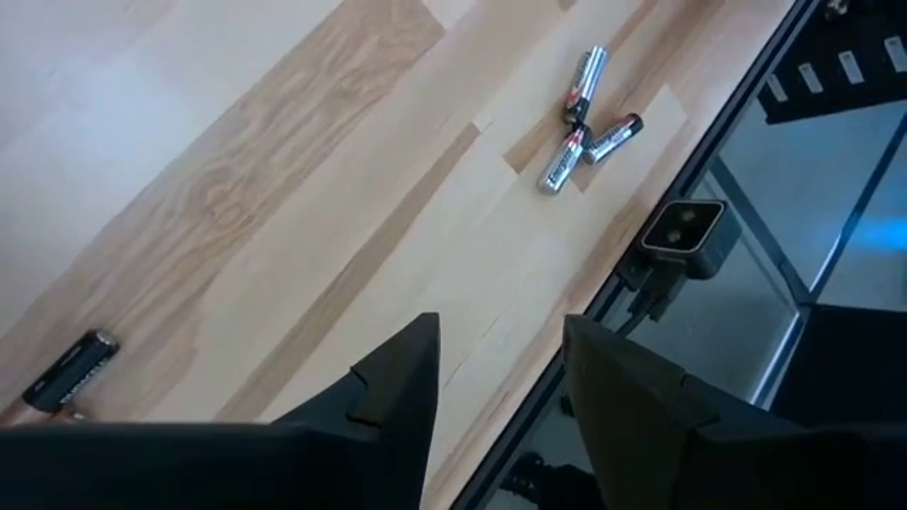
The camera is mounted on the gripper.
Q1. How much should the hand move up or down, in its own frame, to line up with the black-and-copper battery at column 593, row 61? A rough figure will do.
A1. 7 centimeters up

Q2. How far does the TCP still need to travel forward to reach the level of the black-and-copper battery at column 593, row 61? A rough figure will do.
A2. 22 centimeters

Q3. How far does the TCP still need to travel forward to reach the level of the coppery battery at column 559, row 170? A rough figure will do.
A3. 19 centimeters

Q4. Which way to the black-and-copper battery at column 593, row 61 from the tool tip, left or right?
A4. Right

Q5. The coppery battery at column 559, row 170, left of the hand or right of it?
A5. Right

